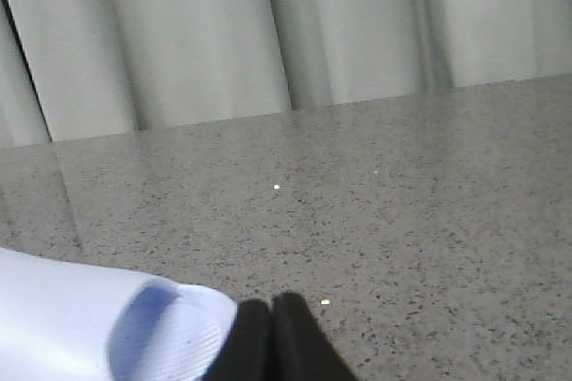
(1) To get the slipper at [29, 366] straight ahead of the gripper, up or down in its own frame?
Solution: Down
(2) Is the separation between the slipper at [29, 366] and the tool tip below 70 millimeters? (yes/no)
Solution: No
